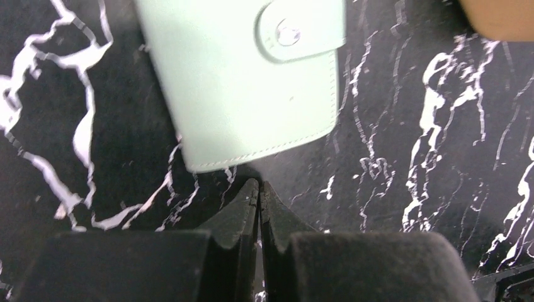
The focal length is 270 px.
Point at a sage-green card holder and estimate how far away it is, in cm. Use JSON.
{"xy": [244, 55], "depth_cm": 10.6}
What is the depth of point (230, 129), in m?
0.117
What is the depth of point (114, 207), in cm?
12.9
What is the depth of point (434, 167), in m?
0.197
